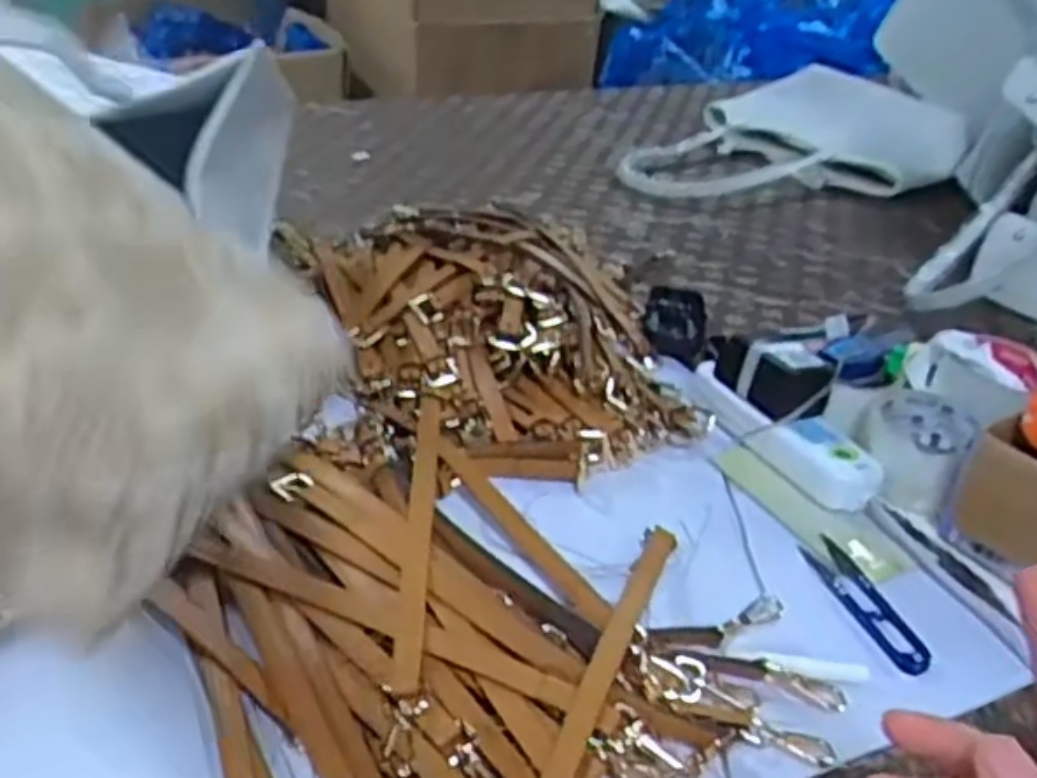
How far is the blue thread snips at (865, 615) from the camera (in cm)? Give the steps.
Edges: (799, 545), (913, 676)
Physical span: about 10.7 cm
Span in pixels = sqrt((913 - 799)^2 + (676 - 545)^2) = 174 px
Focal length: about 1020 px
Distance from the camera = focal length * physical span / span in pixels = 1020 * 10.7 / 174 = 62.7 cm
